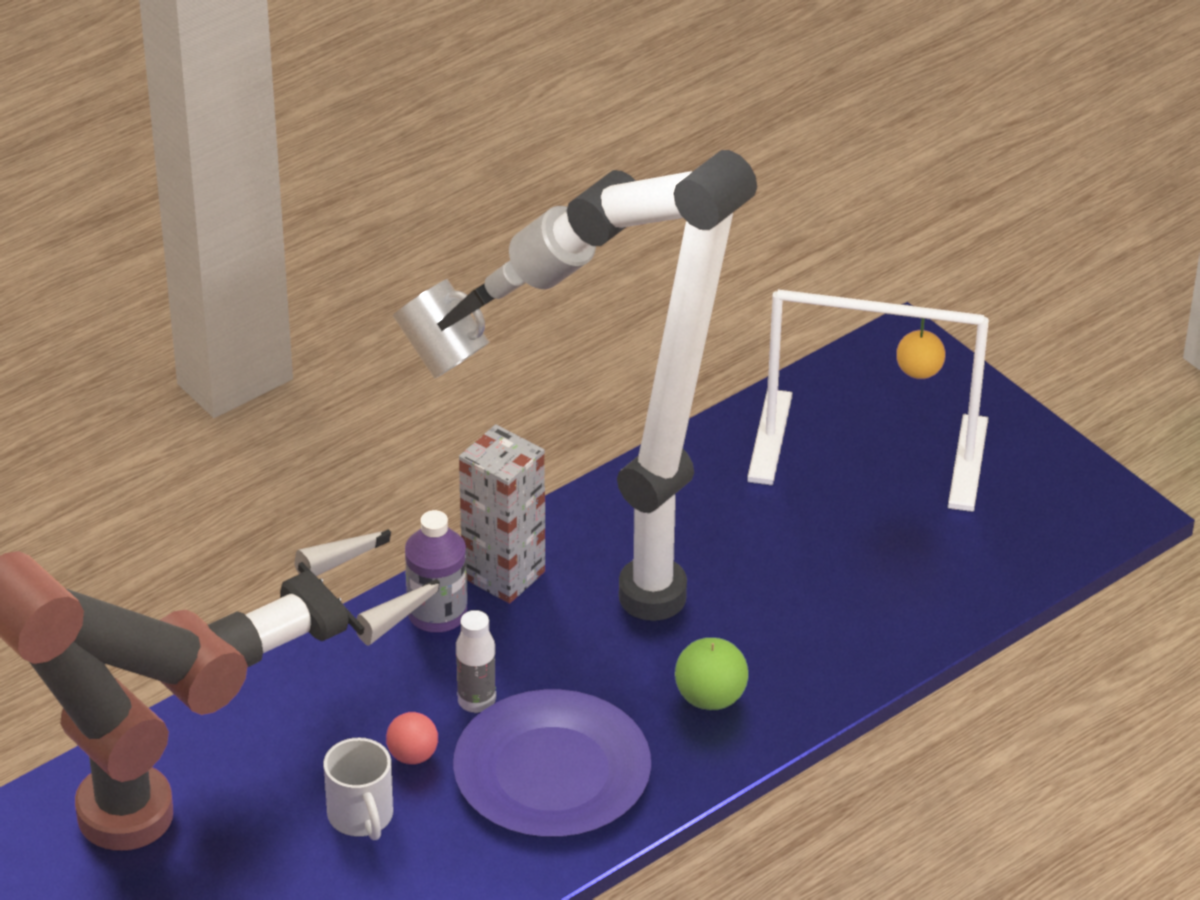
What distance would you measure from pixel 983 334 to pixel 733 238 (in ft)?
5.210

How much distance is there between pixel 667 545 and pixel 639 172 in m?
1.871

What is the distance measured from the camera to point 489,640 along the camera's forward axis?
12.839ft

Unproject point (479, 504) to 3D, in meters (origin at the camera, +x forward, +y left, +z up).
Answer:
(4.023, 0.137, -0.062)

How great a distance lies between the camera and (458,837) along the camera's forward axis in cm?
383.3

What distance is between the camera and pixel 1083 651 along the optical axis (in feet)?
16.434

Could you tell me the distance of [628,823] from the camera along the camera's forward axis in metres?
3.850

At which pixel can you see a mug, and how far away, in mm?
(358,787), 3781 mm

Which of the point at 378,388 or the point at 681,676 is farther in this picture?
the point at 378,388

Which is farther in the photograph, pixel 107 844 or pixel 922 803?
pixel 922 803

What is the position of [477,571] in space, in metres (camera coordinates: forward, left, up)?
(4.099, 0.142, -0.141)

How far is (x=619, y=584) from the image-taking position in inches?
160.55

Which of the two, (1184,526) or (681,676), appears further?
(1184,526)

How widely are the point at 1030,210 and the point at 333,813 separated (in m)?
2.291

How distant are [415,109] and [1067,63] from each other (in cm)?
111.6

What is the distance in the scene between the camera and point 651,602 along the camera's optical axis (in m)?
4.054

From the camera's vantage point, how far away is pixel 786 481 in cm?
425.2

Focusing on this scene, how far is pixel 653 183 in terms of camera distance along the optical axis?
3714mm
